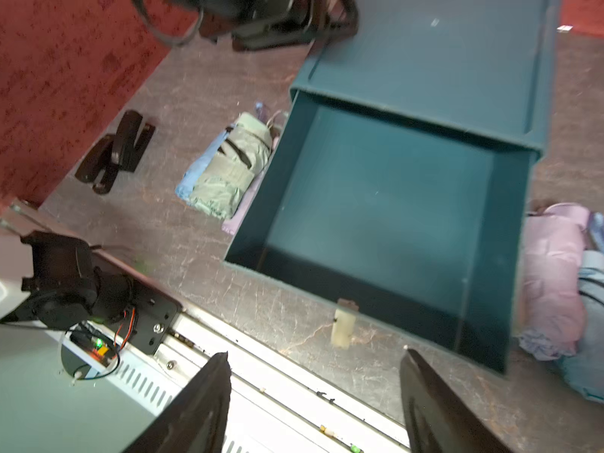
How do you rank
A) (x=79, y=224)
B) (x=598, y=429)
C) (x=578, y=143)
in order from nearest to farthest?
(x=598, y=429), (x=578, y=143), (x=79, y=224)

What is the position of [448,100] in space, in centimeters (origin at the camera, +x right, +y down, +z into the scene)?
(10.7, -8.6, 18.0)

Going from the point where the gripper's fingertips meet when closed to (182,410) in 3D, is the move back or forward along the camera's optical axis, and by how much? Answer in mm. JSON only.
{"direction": "back", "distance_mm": 26}

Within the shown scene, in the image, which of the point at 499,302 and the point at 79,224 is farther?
the point at 79,224

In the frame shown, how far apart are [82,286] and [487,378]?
0.477m

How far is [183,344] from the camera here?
0.370 m

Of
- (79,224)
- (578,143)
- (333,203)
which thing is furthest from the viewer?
(79,224)

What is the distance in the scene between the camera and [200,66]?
0.565m

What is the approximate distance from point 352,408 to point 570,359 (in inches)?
9.81

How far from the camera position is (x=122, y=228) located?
448 mm

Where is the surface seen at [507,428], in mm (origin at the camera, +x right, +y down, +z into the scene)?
(236, 215, 284)

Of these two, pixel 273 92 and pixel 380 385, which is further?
pixel 273 92

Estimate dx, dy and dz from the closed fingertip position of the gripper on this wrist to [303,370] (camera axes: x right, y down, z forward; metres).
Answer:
(-0.002, 0.127, 0.240)

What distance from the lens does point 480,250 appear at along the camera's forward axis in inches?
7.88

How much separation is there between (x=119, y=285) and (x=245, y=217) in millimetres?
291

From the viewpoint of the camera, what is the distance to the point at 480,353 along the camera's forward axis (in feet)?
0.546

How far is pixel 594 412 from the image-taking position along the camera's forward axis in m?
0.277

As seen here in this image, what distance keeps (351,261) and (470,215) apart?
0.361 feet

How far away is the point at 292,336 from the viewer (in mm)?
351

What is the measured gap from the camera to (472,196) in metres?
0.220

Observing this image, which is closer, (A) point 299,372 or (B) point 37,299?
(B) point 37,299

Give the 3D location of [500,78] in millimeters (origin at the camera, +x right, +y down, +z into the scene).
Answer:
(147, -101, 179)

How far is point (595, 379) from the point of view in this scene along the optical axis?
25.3cm

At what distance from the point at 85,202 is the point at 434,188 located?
0.574m

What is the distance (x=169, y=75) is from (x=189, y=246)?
15.32 inches

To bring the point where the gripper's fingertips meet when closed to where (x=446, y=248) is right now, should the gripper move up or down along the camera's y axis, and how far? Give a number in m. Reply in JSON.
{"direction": "up", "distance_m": 0.031}

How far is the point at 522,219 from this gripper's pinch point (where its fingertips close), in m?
0.162
